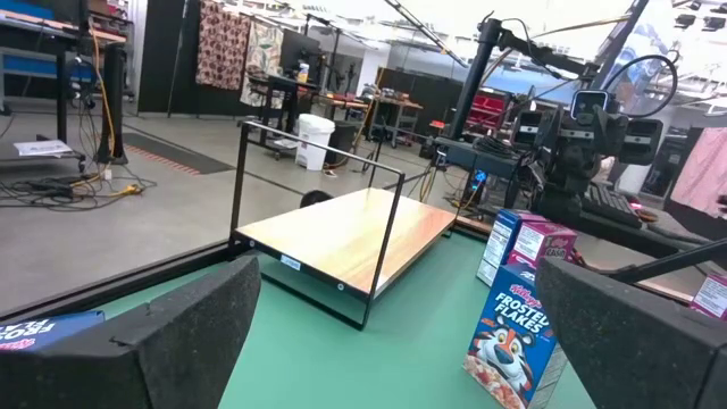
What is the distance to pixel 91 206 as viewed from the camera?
2.242 metres

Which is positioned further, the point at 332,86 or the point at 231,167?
the point at 332,86

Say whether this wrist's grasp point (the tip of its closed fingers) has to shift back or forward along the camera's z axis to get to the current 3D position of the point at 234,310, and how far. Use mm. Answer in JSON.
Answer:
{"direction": "back", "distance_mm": 20}

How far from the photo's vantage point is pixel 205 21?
12.885ft

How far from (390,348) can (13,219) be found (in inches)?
96.98

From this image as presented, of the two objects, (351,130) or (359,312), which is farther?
(351,130)

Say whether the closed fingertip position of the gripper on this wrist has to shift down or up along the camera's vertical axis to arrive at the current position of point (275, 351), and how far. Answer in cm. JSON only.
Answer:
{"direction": "down", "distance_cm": 11.2}

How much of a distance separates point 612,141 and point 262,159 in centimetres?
341.4

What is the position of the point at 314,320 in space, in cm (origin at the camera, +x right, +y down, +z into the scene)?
(-5.6, 11.9, 39.0)

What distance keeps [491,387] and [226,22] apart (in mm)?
4637

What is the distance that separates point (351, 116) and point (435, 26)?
1317 mm

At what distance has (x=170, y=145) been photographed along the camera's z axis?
351.4cm

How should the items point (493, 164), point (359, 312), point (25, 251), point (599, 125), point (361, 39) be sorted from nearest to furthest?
point (359, 312) < point (599, 125) < point (493, 164) < point (25, 251) < point (361, 39)

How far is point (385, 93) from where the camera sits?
409.3 cm

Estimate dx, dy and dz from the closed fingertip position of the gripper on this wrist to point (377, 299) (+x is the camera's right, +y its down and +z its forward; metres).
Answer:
(0.004, 0.095, 0.352)

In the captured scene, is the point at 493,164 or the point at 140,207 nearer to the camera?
the point at 493,164

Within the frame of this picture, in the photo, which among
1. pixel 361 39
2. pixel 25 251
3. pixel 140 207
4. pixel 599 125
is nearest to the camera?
pixel 599 125

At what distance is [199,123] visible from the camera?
15.208 ft

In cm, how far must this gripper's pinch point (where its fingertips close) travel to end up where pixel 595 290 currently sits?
5.0

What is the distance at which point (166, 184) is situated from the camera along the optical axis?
2791 millimetres

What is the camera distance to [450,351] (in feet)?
1.287

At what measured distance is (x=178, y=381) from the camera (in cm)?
6.9

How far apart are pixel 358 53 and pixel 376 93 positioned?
1.657 ft

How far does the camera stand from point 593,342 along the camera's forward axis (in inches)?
3.29

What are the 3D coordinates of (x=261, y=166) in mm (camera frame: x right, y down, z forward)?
(-964, -385, 3383)

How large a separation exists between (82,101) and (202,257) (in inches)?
135.01

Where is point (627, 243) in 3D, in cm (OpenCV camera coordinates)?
(75.4, 10.2, 105.3)
